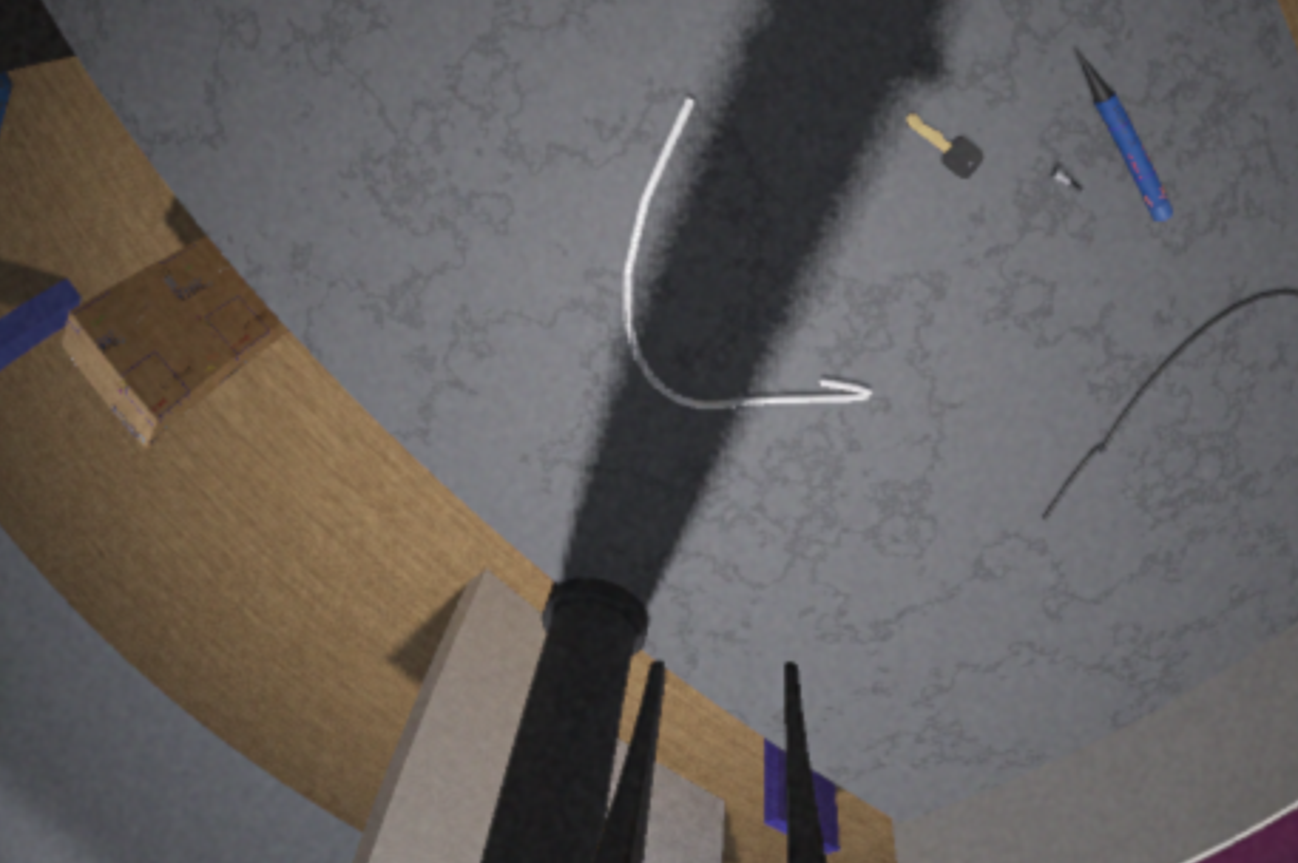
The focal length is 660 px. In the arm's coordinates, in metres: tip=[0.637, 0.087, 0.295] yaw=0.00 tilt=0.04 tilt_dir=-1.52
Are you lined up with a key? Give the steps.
Key: pixel (952, 149)
Going straight down, the gripper lands at: (747, 280)
Offset right in the picture ~ 0.116 m
Offset up in the picture ~ 0.082 m
Picture right, in the arm's axes = (cos(yaw), sin(yaw)) = (cos(0.00), sin(0.00)) = (1.000, 0.000)
Picture up, in the arm's axes = (-sin(yaw), cos(yaw)) = (0.000, 1.000)
Move = offset right * picture right + offset up * picture up = 0.116 * (1.000, 0.000) + 0.082 * (0.000, 1.000) = (0.116, 0.082) m
Goal = tip + move = (0.637, 0.087) + (0.116, 0.082) = (0.753, 0.169) m
Length of the move = sqrt(0.116**2 + 0.082**2) = 0.142 m
Lined up (within 0.02 m)? 0.142 >= 0.02, so no
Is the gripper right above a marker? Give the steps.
Marker: pixel (1129, 143)
Going straight down, the gripper lands at: (747, 280)
Offset right in the picture ~ 0.223 m
Offset up in the picture ~ 0.099 m
Picture right, in the arm's axes = (cos(yaw), sin(yaw)) = (cos(0.00), sin(0.00)) = (1.000, 0.000)
Picture up, in the arm's axes = (-sin(yaw), cos(yaw)) = (0.000, 1.000)
Move = offset right * picture right + offset up * picture up = 0.223 * (1.000, 0.000) + 0.099 * (0.000, 1.000) = (0.223, 0.099) m
Goal = tip + move = (0.637, 0.087) + (0.223, 0.099) = (0.860, 0.186) m
Length of the move = sqrt(0.223**2 + 0.099**2) = 0.244 m
Lined up (within 0.02 m)? 0.244 >= 0.02, so no
